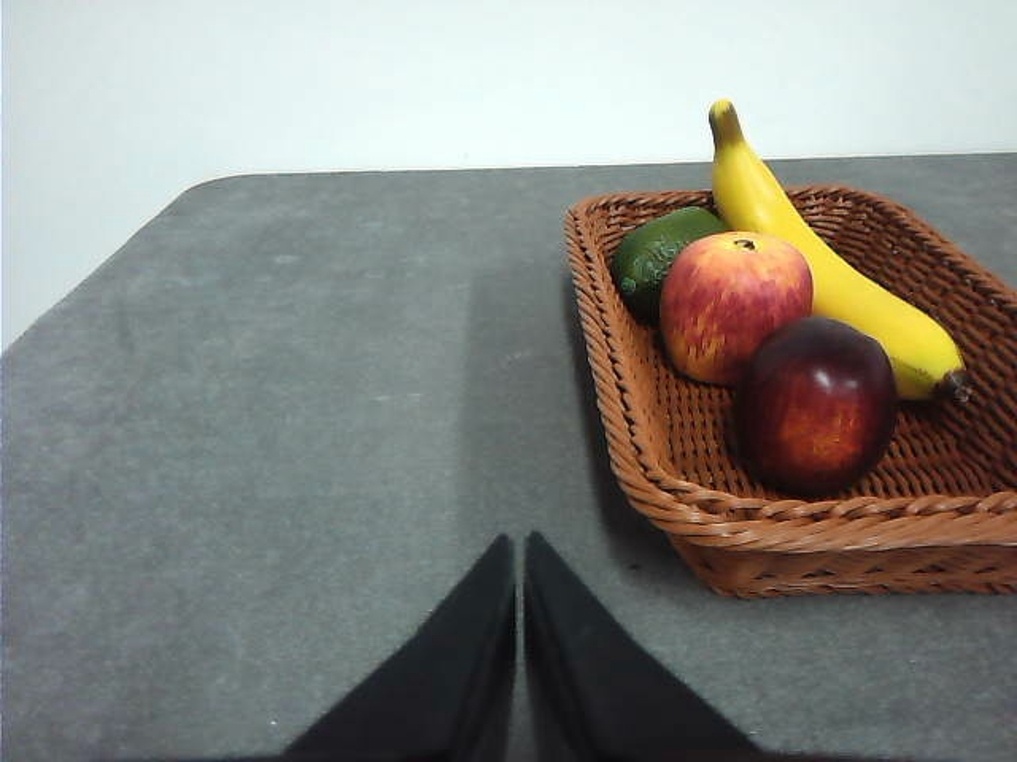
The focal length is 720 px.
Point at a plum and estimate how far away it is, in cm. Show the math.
Position in the image: (814, 405)
Opposite edges: (775, 489), (855, 330)
Size in the image = sqrt((855 - 775)^2 + (489 - 330)^2) = 178 px
Physical size: about 6.8 cm
Depth = focal length * physical size / size in the image = 720 * 6.8 / 178 = 27.5 cm
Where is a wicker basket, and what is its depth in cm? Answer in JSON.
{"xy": [636, 431], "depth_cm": 24.3}
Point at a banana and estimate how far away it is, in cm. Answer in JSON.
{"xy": [827, 270], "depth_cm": 36.8}
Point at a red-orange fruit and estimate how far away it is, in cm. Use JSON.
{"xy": [734, 304], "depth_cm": 32.0}
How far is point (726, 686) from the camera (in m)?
0.230
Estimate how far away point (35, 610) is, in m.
0.259
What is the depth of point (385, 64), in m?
0.643
